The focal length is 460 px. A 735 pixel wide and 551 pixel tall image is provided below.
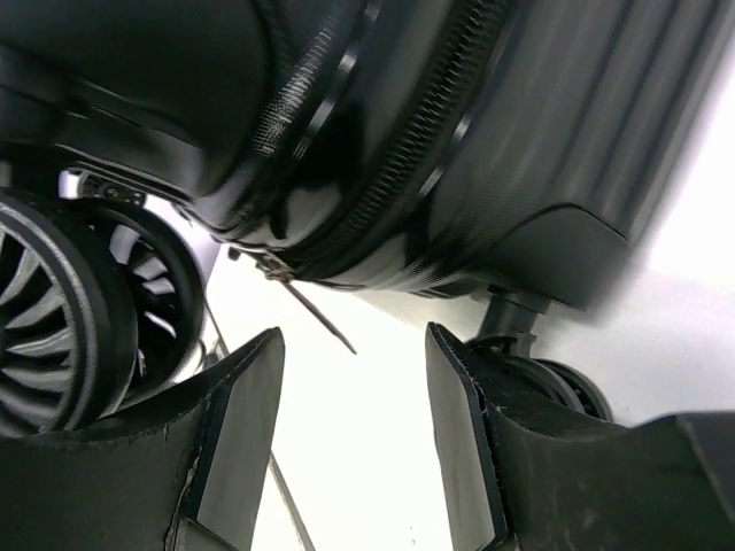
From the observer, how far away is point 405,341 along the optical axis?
255 millimetres

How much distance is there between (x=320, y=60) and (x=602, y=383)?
0.140 m

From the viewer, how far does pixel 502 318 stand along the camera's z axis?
15.7cm

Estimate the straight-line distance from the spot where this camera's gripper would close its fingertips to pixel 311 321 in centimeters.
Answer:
21.4

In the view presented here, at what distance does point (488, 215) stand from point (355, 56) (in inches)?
2.05

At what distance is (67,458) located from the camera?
0.043 m

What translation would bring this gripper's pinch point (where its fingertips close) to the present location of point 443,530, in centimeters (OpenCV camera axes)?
(4.0, 9.1, 4.5)

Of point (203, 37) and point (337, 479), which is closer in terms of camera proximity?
point (203, 37)

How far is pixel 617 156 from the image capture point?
0.422 feet

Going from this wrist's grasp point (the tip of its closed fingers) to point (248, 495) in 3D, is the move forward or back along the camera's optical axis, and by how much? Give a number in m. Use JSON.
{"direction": "back", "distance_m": 0.048}

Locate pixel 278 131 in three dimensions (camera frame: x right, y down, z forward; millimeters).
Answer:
(-19, -32, 96)

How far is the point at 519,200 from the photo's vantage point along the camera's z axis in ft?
0.389

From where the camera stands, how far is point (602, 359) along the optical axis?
15.9cm

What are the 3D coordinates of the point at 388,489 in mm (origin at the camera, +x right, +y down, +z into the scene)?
(12, 108, 229)

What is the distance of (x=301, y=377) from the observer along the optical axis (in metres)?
0.345

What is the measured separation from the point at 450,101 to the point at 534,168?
0.032 metres

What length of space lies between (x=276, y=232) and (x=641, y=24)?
0.115 m

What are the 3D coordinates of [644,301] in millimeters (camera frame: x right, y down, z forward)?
(97, 8, 153)

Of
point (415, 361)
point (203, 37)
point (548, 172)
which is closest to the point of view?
point (203, 37)

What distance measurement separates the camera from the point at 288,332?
390 mm

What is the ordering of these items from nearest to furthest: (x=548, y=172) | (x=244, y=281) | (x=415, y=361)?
(x=548, y=172) < (x=415, y=361) < (x=244, y=281)

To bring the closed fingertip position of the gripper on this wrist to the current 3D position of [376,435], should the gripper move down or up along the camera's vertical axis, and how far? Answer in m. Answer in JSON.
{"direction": "down", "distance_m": 0.068}

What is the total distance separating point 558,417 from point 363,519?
0.197 m

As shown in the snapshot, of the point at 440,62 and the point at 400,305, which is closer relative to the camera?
the point at 440,62

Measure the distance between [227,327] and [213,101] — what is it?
18.76 inches

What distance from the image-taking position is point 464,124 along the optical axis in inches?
4.03
